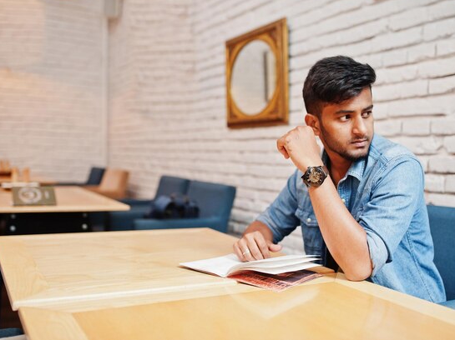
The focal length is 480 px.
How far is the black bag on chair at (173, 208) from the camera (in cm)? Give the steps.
Edge pixels: (147, 213), (199, 212)
True span ≈ 35.0 cm
Apparent span = √((199 − 147)² + (213 − 212)²) = 52 px
Depth = focal length × true span / apparent span = 480 × 35.0 / 52 = 323.1 cm
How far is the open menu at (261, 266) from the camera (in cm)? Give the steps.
Edge pixels: (180, 266), (318, 259)
True span ≈ 35.4 cm
Apparent span = √((318 − 180)² + (266 − 259)²) = 138 px
Depth = focal length × true span / apparent span = 480 × 35.4 / 138 = 123.1 cm
